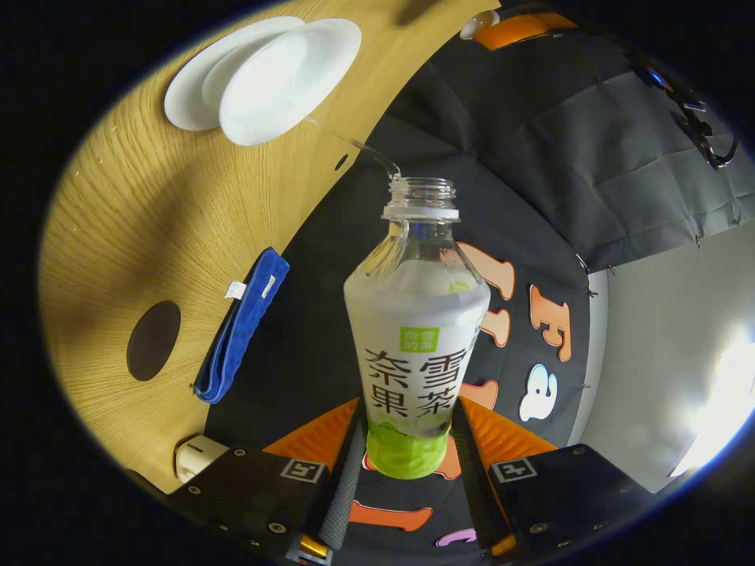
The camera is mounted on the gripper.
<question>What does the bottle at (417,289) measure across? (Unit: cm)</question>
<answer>Approximately 4.6 cm.</answer>
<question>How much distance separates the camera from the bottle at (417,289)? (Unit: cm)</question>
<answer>Approximately 7.7 cm.</answer>
